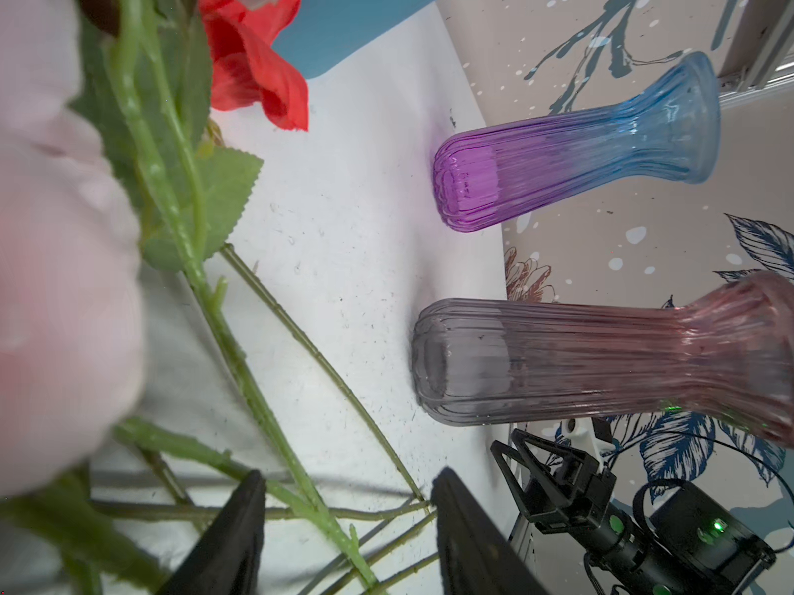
Scanning the image left to right, which of the purple-blue vase located at column 507, row 169 or the leaf-screened flower stem located at column 338, row 379 would the arm reach last?
[a] the purple-blue vase [b] the leaf-screened flower stem
Answer:
a
A guess about which side of the leaf-screened flower stem located at column 338, row 379 the purple-blue vase located at column 507, row 169 is on turned out incorrect. Which side was guessed, right or left?
[a] right [b] left
Answer:
b
A robot reported the leaf-screened flower stem located at column 338, row 379 as the less distant object compared with the purple-blue vase located at column 507, row 169. Was that report accurate?
[a] yes [b] no
Answer:
a
In a depth map from this camera where larger values mean farther, would the leaf-screened flower stem located at column 338, row 379 have a larger value than the purple-blue vase located at column 507, row 169?
[a] no [b] yes
Answer:
a
